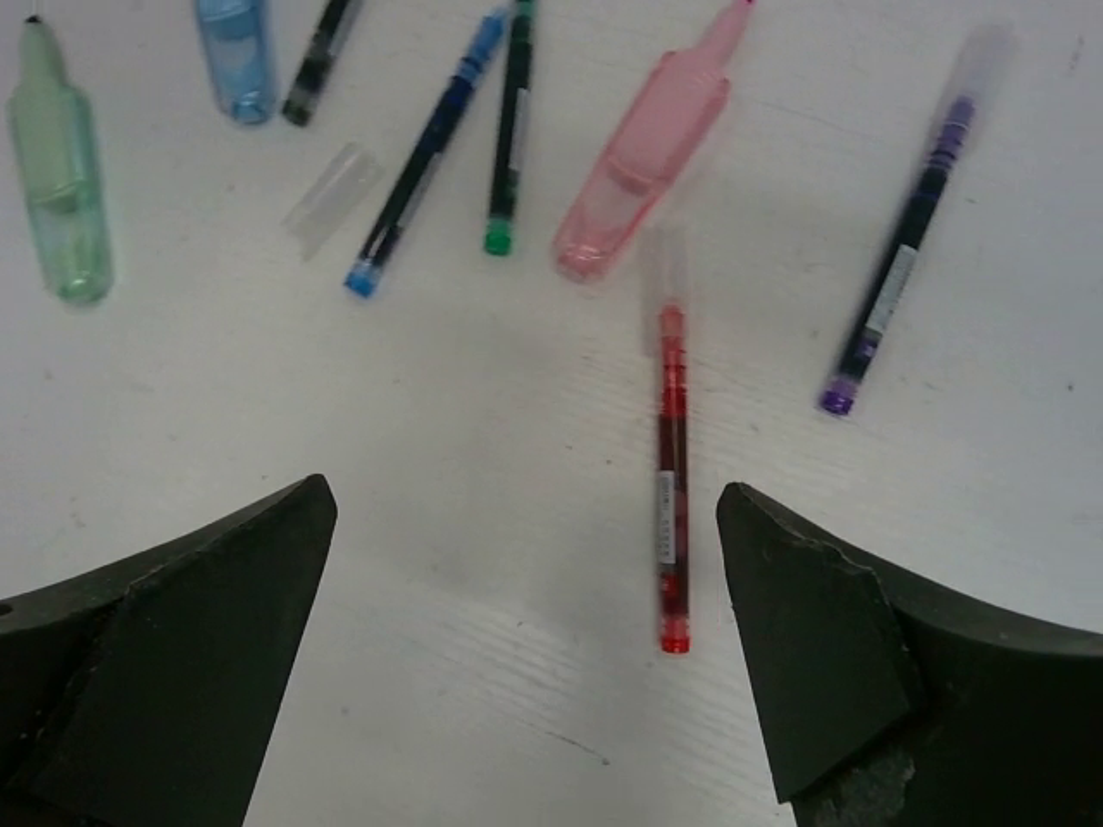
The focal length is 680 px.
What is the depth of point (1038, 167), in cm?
22.3
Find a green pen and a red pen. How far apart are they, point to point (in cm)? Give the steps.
Green pen: at (47, 111), depth ≈ 25.0 cm
Red pen: at (664, 245), depth ≈ 23.3 cm
Difference in the image plane ≈ 23.4 cm
Depth difference = 25.0 - 23.3 = 1.7 cm
Straight-line distance = sqrt(difference in the image plane^2 + depth difference^2) = sqrt(23.4^2 + 1.7^2) = 23.5 cm
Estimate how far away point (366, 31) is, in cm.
25.2
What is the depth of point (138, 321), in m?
0.252
